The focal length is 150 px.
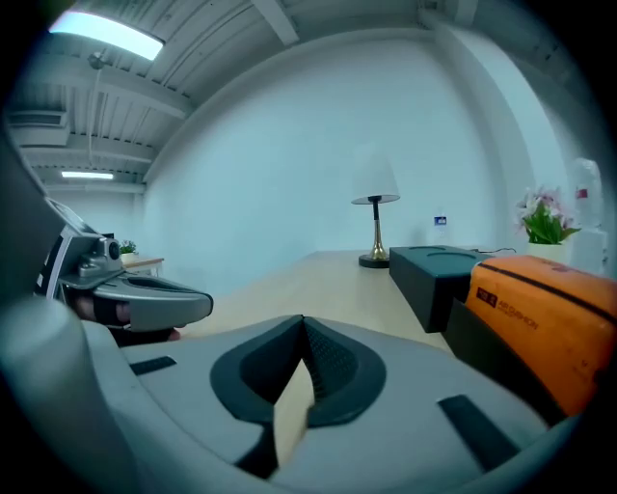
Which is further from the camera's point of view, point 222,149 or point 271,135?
point 222,149

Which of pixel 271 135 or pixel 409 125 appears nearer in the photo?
pixel 409 125

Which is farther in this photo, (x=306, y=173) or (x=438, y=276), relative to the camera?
(x=306, y=173)

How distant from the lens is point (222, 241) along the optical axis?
3.621 feet

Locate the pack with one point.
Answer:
(549, 309)

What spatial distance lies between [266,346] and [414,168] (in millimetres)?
954

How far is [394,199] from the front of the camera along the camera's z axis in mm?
408

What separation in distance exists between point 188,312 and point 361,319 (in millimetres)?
197

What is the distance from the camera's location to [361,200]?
43.5cm

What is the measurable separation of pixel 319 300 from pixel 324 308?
0.029 m

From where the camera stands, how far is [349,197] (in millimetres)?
788

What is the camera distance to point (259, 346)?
0.202 feet

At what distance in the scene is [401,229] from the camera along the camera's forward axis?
0.707m

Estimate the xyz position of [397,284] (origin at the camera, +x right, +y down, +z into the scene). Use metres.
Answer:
(0.178, 0.077, 0.261)

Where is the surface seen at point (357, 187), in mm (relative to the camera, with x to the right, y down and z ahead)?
(151, -182, 424)

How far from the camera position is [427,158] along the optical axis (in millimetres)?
597

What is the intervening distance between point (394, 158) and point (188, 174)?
1813mm

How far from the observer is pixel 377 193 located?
0.380m
